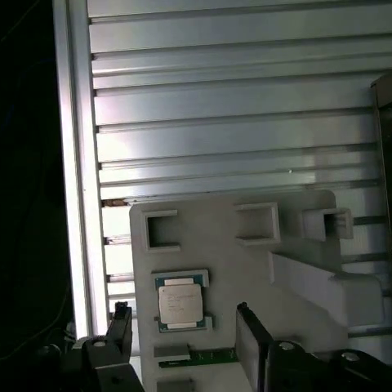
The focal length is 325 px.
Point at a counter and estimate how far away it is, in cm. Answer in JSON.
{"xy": [222, 98], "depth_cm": 34.6}
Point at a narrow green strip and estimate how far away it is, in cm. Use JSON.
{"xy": [210, 357], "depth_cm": 31.6}
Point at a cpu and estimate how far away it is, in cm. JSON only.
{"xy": [181, 301], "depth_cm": 32.0}
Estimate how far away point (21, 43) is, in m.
1.17
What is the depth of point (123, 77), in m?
0.35
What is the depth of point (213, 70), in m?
0.35
